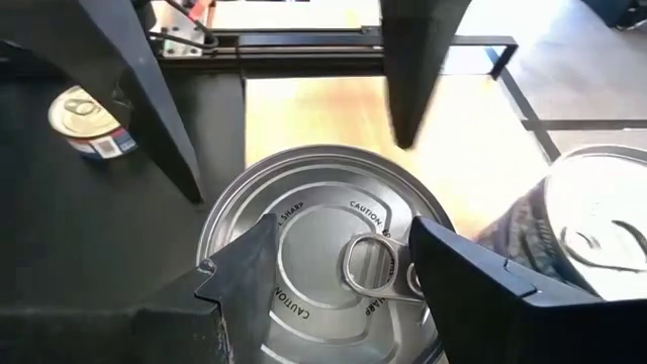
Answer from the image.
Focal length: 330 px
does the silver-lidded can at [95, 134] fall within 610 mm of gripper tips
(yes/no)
Yes.
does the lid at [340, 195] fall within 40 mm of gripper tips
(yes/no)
Yes.
